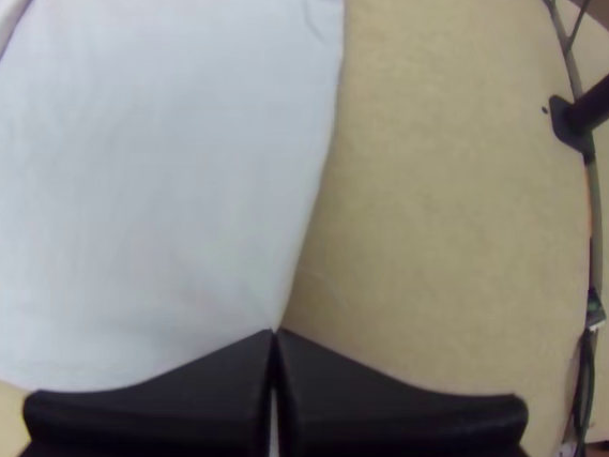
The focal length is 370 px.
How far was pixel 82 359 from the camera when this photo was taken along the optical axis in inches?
6.55

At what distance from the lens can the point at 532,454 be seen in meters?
0.178

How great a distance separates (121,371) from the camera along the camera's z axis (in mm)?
168

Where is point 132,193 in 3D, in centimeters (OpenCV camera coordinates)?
(-9.8, -2.1, 19.4)

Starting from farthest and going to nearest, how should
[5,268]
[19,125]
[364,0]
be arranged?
[364,0] > [19,125] > [5,268]

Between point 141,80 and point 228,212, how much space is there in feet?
0.370

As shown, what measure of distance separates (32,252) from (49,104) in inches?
4.22

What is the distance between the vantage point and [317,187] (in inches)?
8.15

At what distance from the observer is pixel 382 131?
0.728 feet

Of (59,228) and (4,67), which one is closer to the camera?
(59,228)

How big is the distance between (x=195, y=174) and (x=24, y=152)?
12.8 centimetres

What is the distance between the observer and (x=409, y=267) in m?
0.201

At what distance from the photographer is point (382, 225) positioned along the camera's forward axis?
0.205 metres

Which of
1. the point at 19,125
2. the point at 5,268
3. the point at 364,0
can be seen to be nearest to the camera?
the point at 5,268

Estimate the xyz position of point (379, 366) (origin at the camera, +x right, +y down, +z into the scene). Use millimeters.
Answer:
(41, 73, 185)

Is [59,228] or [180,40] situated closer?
[59,228]

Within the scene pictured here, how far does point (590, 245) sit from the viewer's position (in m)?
0.223

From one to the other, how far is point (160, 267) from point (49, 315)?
75 millimetres

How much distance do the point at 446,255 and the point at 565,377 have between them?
132 millimetres

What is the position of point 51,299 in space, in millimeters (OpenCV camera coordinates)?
(-143, 39, 172)

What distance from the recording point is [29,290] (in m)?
0.171

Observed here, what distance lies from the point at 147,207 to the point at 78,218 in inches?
1.74
